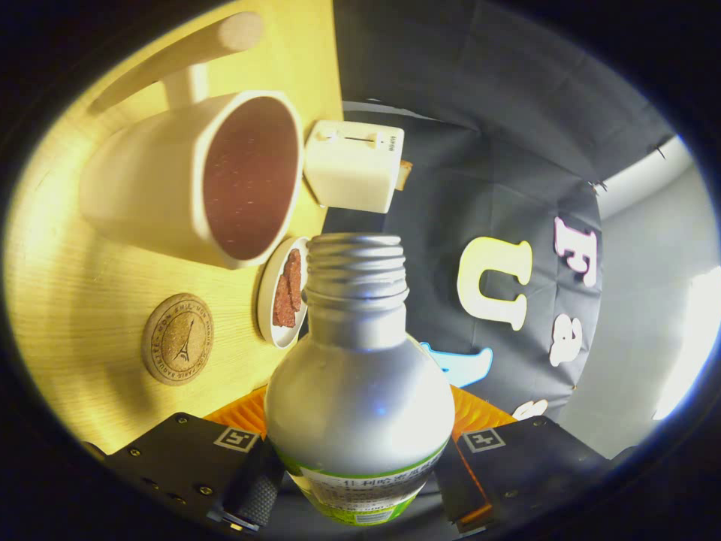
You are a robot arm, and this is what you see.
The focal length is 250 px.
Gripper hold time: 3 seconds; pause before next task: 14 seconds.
Q: Check whether the distance from the camera to the round cork coaster seen at [177, 339] exceeds 4 inches. (yes/no)
A: yes
Q: Give me the range from the camera to the silver bottle seen at [360, 391]. No need to be exact.
A: 3 inches
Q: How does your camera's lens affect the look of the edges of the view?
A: The view is curved like a fisheye, with dark corners around it.
Q: Range to the small white dish seen at [282, 293]? No need to be exact.
A: 14 inches
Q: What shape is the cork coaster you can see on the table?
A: Round, like a disc
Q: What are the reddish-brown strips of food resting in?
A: The reddish-brown strips are in a small white dish.
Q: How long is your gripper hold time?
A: 3 seconds
